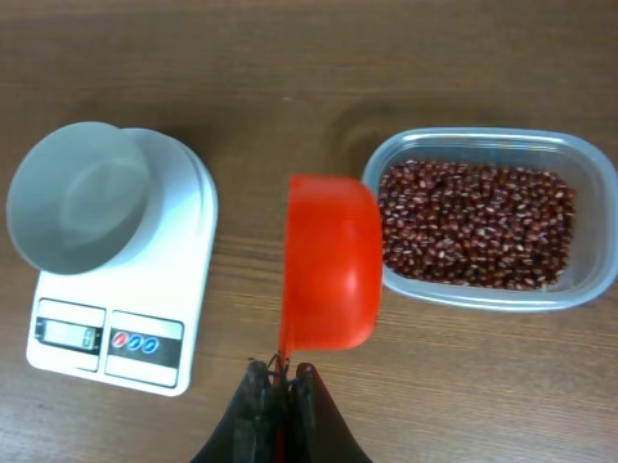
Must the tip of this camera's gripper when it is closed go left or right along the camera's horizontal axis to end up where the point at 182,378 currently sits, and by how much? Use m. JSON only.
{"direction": "left", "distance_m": 0.099}

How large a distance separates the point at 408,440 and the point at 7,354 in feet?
1.208

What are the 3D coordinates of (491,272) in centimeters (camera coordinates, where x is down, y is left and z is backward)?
(2.8, -12.7, -29.8)

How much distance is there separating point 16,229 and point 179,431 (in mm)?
209

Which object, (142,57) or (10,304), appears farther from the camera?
(142,57)

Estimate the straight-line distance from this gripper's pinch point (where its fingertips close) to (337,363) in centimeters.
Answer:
25.8

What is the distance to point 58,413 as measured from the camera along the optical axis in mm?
361

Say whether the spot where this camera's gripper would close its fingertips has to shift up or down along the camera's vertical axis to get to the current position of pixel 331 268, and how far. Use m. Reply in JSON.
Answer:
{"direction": "up", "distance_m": 0.027}

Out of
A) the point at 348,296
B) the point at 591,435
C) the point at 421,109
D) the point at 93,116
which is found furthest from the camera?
the point at 93,116

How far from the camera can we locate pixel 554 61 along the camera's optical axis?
1.216 ft

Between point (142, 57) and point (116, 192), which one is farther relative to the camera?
point (142, 57)

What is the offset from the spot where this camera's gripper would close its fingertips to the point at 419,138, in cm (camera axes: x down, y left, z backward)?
(-9.9, -8.1, -19.8)

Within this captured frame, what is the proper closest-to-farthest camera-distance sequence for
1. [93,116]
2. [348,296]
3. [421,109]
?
1. [348,296]
2. [421,109]
3. [93,116]

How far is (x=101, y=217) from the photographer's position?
34.6 cm

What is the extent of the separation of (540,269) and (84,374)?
1.223 feet

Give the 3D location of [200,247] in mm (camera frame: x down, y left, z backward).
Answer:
(14, 92, -350)

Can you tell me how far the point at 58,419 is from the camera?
1.180 ft

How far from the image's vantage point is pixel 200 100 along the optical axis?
406 millimetres

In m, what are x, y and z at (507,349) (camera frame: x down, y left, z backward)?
(0.091, -0.153, -0.328)

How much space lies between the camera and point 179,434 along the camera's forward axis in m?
0.345

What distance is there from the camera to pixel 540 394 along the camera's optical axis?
31.9cm

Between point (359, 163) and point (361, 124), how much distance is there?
1.51 inches

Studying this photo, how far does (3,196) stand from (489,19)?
0.506m

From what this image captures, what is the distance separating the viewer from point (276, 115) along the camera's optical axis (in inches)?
15.46

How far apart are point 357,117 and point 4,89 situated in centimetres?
38.7

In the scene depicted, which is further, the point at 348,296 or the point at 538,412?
the point at 538,412

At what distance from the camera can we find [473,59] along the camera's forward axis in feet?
1.246
